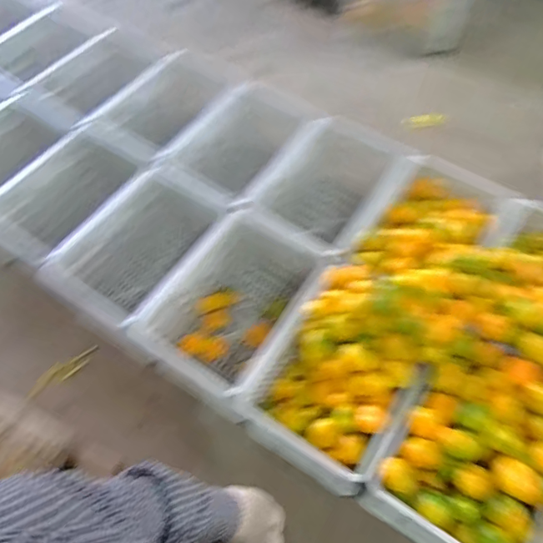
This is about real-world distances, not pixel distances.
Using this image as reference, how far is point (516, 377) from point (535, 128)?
1.496 meters

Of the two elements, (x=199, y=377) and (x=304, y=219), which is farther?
(x=304, y=219)

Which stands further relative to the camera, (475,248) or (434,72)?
(434,72)

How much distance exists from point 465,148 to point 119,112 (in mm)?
1405

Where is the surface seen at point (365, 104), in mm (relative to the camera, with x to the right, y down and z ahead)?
(430, -761, 2155)

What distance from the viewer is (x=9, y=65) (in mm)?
2161

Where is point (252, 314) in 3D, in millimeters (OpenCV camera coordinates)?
(-64, 141, 1575)

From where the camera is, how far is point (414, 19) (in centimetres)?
212.4

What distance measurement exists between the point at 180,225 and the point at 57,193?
47.1 centimetres

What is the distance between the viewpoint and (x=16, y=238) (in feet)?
5.740

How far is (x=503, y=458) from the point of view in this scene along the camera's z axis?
1037mm

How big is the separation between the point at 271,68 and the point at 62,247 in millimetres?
1357

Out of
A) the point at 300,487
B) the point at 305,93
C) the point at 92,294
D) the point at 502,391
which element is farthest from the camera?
the point at 305,93

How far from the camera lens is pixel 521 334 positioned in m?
1.149

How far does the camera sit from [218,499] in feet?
1.727

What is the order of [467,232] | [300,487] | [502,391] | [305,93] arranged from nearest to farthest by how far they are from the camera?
[502,391]
[300,487]
[467,232]
[305,93]

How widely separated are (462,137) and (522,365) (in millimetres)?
1245

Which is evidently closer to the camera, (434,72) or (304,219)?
(304,219)

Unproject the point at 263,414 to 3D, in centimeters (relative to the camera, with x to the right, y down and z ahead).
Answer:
(-2.1, 39.9, 131.8)

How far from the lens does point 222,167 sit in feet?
5.790

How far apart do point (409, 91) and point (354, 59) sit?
1.101 feet

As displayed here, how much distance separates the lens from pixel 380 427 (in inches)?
43.83

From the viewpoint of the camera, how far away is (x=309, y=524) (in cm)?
122.5
